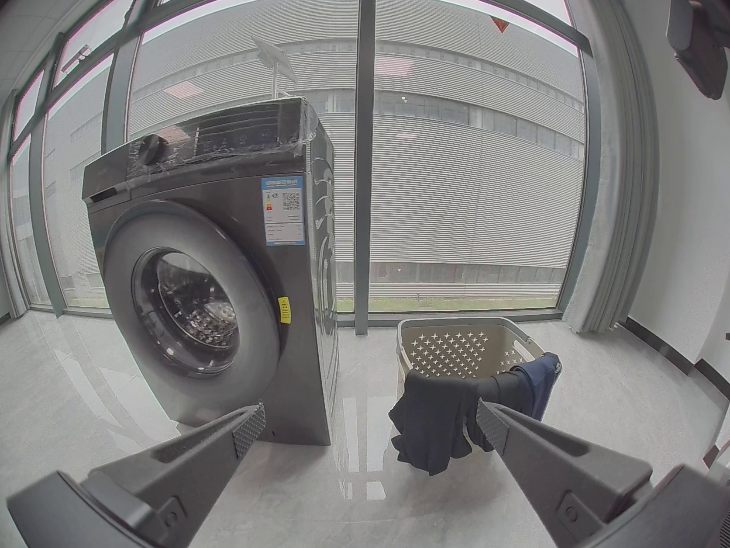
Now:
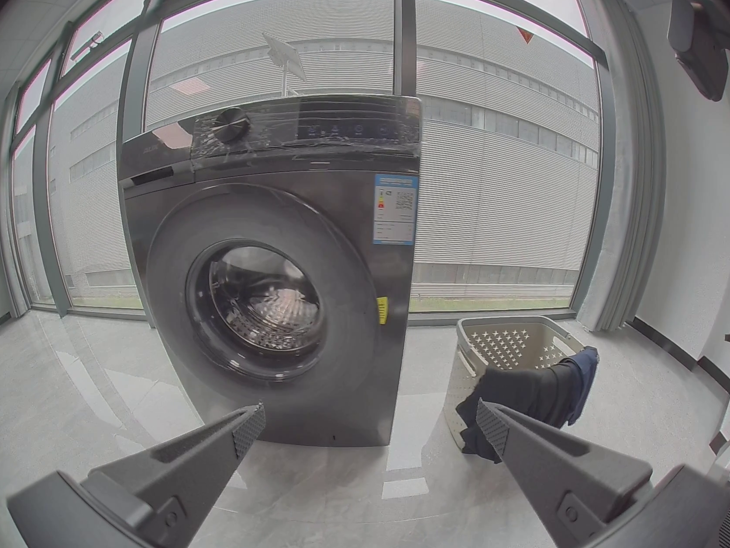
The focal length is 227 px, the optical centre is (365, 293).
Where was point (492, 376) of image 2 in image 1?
[413, 382]
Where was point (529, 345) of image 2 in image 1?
[489, 348]
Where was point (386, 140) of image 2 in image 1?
[266, 145]
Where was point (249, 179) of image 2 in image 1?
[166, 195]
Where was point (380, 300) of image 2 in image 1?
[281, 300]
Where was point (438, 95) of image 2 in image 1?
[402, 91]
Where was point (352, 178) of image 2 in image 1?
[242, 186]
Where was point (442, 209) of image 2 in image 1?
[410, 207]
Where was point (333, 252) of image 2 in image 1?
[227, 255]
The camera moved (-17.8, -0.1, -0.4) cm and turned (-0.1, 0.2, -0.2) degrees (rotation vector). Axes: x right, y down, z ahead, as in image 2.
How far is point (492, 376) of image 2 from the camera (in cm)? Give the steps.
In image 1: (413, 382)
Lens distortion: too large to triangulate
Depth: about 43.2 cm
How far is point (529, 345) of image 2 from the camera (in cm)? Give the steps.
In image 1: (489, 348)
Lens distortion: too large to triangulate
Depth: about 69.2 cm
